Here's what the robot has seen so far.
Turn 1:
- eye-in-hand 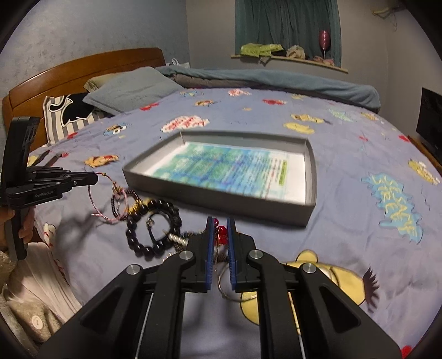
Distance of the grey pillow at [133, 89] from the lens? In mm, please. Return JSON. {"answer_mm": 886}
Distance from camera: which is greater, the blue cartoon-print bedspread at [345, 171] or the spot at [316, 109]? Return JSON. {"answer": "spot at [316, 109]"}
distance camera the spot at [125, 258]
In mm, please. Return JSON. {"answer_mm": 177}
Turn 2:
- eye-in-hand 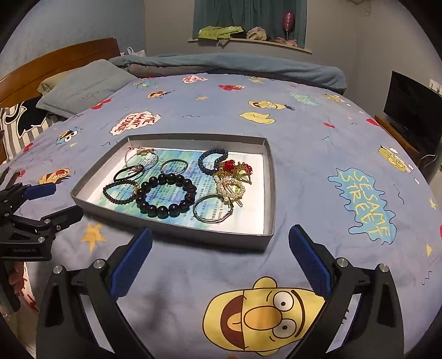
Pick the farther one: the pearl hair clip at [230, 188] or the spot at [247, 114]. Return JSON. {"answer": "spot at [247, 114]"}
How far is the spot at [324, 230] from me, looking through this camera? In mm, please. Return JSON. {"answer_mm": 183}
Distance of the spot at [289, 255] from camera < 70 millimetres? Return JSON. {"answer": false}
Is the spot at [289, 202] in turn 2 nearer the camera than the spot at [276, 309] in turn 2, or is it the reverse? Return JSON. {"answer": "spot at [276, 309] in turn 2"}
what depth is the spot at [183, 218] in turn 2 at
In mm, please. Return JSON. {"answer_mm": 206}
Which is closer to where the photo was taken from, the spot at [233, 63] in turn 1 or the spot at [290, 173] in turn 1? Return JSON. {"answer": "spot at [290, 173] in turn 1"}
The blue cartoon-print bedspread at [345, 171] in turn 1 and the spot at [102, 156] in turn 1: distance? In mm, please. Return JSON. {"answer_mm": 577}
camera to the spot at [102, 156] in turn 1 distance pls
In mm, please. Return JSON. {"answer_mm": 388}
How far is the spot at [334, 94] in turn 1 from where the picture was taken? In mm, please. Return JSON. {"answer_mm": 843}
